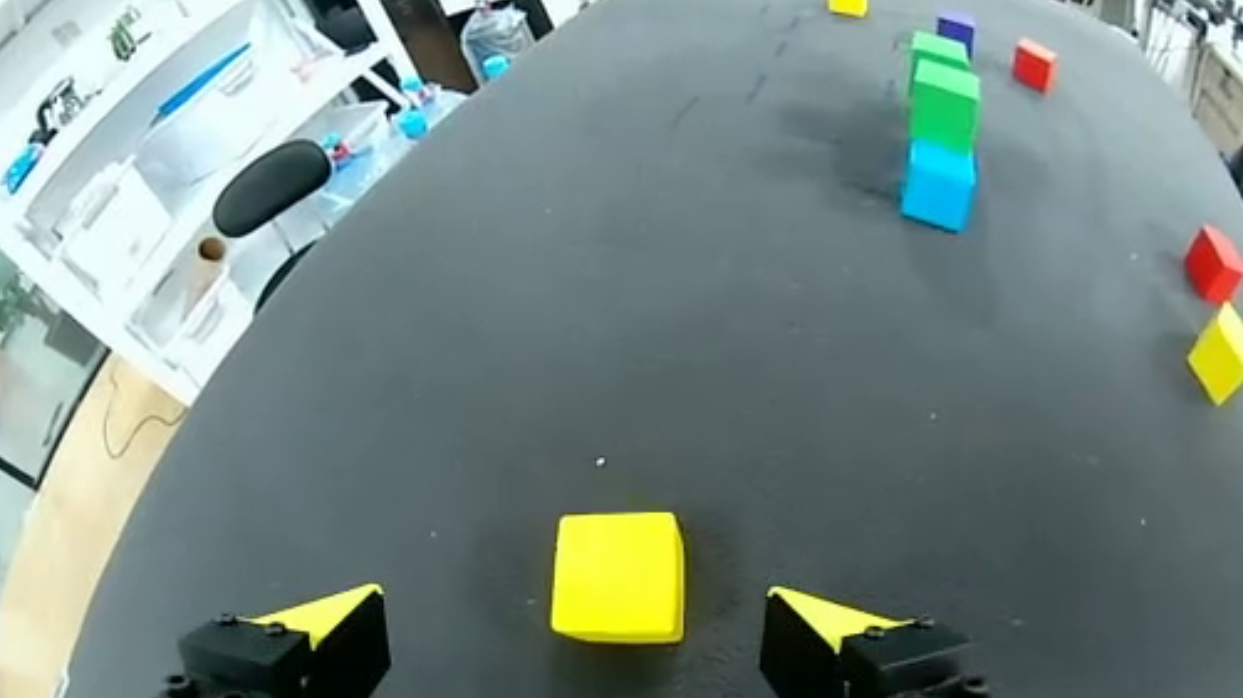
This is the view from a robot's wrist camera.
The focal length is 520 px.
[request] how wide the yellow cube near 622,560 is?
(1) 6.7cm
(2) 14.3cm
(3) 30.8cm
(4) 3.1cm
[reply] 4
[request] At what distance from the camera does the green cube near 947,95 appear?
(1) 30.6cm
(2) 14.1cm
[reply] 2
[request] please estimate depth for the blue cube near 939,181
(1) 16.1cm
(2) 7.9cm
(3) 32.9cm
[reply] 1
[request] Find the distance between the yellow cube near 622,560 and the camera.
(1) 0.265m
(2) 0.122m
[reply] 2
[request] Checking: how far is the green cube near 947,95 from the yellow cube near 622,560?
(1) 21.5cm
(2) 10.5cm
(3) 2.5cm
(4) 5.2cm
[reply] 1
